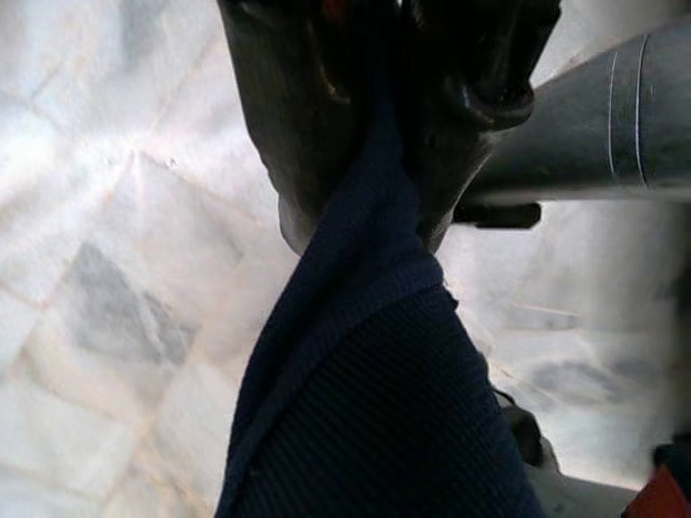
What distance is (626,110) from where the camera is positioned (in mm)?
207

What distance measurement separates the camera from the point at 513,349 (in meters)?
0.755

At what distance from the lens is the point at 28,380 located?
70.5cm

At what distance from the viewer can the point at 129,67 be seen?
0.704m

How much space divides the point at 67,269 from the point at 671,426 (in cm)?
113.2

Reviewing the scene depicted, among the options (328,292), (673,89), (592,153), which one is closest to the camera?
(328,292)

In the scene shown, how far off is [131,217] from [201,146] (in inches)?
6.52

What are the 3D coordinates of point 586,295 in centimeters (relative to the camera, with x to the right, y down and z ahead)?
(43.8, 5.4, 78.2)

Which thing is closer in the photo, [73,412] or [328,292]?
[328,292]

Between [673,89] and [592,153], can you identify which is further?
[592,153]

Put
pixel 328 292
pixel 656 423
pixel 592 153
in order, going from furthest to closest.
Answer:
pixel 656 423 > pixel 592 153 > pixel 328 292

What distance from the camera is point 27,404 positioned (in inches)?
27.86

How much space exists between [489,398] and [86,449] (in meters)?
0.855

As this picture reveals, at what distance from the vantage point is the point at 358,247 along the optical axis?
2.39 inches

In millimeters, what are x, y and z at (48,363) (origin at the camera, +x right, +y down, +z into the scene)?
(-494, 162, 706)

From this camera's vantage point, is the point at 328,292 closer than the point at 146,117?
Yes

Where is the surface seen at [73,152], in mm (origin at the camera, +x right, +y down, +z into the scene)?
(-444, -184, 697)

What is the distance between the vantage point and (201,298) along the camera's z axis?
72.9 centimetres

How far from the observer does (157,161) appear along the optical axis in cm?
71.3

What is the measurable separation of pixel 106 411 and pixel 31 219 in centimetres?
33.9

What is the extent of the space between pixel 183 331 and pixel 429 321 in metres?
0.736

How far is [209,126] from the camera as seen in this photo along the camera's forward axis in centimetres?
72.0

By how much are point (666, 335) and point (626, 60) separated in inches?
31.72
